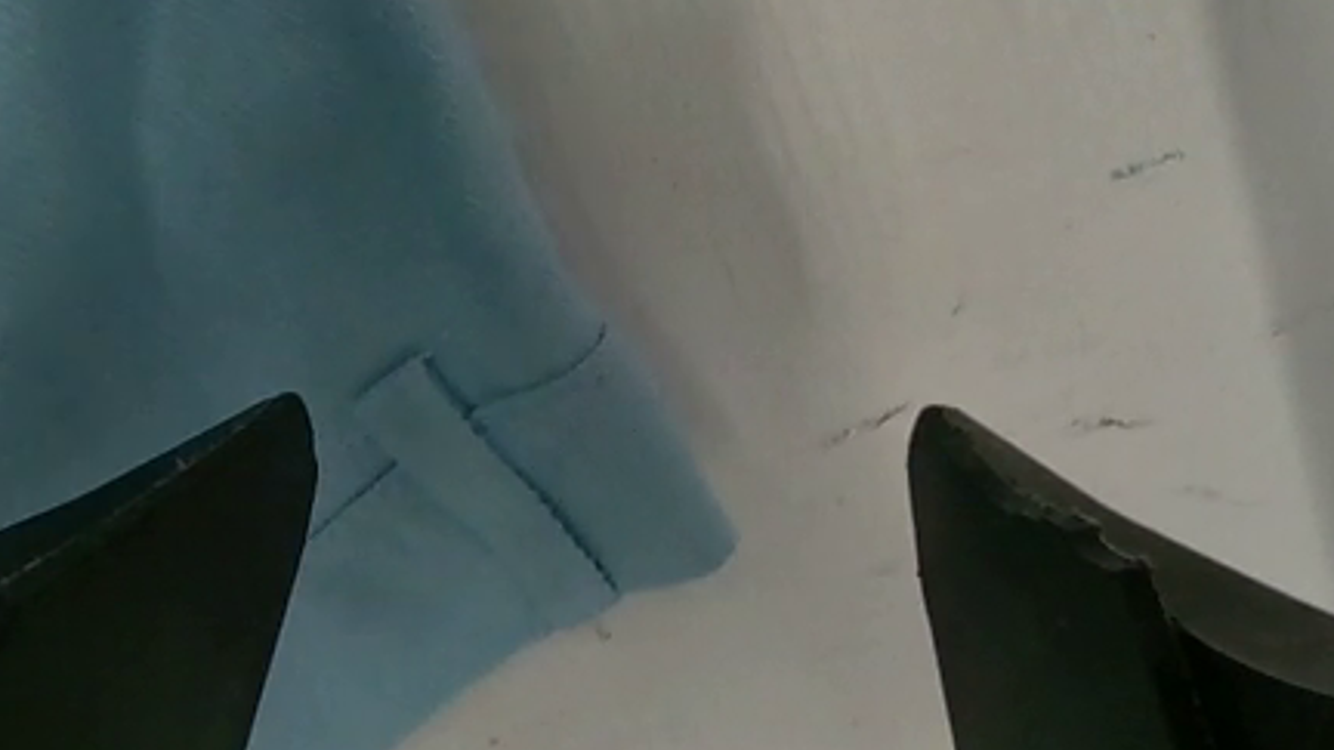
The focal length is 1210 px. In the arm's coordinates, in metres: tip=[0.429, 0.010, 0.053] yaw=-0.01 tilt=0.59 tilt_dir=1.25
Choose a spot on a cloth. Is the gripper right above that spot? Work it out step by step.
Cloth: pixel (84, 134)
Going straight down, the gripper lands at: (575, 345)
Gap right in the picture ≈ -0.063 m
Gap up in the picture ≈ 0.034 m
Picture right, in the arm's axes = (cos(yaw), sin(yaw)) = (cos(-0.01), sin(-0.01)) = (1.000, -0.010)
Picture up, in the arm's axes = (-sin(yaw), cos(yaw)) = (0.010, 1.000)
Move = gap right × picture right + gap up × picture up = -0.063 × (1.000, -0.010) + 0.034 × (0.010, 1.000) = (-0.063, 0.035) m
Target = tip + move = (0.429, 0.010) + (-0.063, 0.035) = (0.366, 0.045) m
Distance to move = √((-0.063)² + 0.035²) = 0.072 m
Lined up (within 0.02 m)? 0.072 ≥ 0.02, so no
